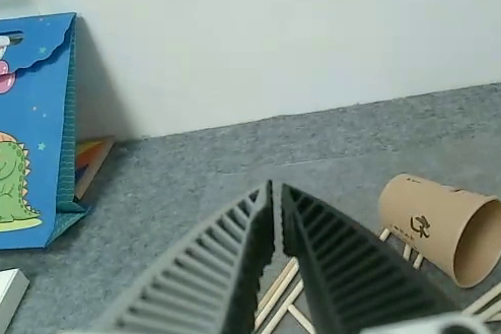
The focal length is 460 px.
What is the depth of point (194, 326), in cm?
8.0
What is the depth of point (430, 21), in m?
0.54
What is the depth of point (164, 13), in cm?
53.1
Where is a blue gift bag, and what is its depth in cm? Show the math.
Position in the image: (27, 128)
Edge pixels: (37, 16), (37, 246)
Size in the image = 246 − 16 = 230 px
Actual size ≈ 25.7 cm
Distance = focal length × actual size / size in the image = 460 × 25.7 / 230 = 51.4 cm
